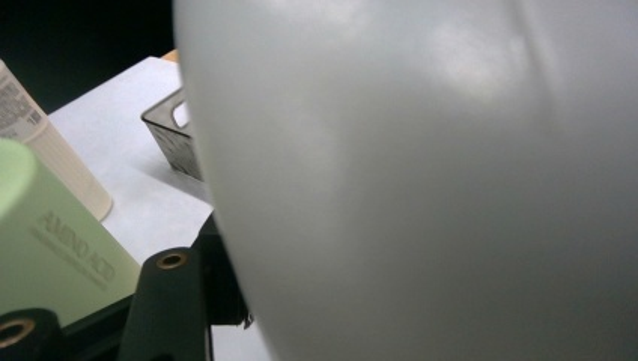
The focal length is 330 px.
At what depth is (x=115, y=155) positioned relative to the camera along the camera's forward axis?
16.52 inches

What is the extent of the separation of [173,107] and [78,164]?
0.370ft

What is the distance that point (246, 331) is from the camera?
0.861 feet

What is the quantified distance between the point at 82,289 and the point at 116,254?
1.16 inches

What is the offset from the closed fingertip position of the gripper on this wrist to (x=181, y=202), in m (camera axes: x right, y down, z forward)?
(-0.160, 0.018, 0.247)

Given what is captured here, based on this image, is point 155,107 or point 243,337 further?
point 155,107

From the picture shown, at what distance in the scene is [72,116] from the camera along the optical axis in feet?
1.590

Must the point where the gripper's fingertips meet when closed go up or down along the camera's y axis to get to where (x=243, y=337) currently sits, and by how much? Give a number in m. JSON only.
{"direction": "down", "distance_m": 0.119}

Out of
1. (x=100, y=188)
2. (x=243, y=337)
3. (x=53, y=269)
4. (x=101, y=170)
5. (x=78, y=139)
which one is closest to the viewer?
(x=53, y=269)

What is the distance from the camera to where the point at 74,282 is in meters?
0.161

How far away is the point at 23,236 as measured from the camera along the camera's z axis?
13.6 centimetres

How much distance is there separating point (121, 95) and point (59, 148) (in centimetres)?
26.0

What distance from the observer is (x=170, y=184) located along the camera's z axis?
0.379 metres

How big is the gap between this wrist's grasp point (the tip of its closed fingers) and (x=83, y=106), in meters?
0.555

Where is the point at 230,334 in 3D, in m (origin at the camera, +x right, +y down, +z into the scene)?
(-0.070, 0.124, 0.262)

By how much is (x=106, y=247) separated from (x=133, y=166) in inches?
9.94

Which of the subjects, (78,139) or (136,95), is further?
(136,95)

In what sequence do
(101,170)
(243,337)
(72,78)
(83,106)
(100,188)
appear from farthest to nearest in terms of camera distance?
(72,78) → (83,106) → (101,170) → (100,188) → (243,337)

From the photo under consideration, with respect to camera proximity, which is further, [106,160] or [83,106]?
[83,106]

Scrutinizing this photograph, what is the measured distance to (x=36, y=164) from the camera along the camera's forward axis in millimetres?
147

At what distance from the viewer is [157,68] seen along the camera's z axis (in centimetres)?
57.3

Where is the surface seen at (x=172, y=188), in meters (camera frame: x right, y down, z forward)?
(-0.167, 0.010, 0.374)

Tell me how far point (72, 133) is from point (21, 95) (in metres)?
0.223

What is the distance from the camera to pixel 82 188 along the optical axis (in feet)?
1.059

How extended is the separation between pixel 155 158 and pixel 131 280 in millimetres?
242

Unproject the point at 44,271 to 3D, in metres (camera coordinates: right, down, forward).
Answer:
(-0.124, 0.041, 0.147)
